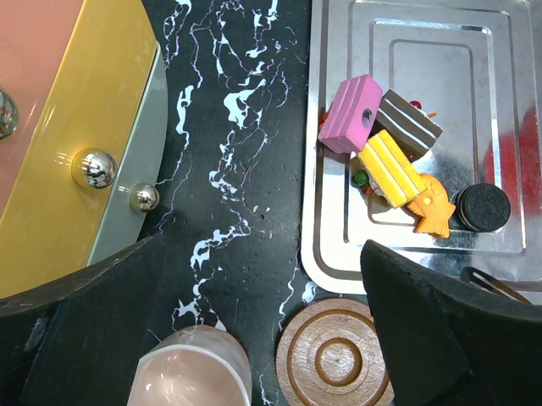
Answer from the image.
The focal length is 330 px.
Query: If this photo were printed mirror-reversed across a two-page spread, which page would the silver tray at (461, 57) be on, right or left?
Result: Left.
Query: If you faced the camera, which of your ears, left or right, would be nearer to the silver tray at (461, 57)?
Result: Left.
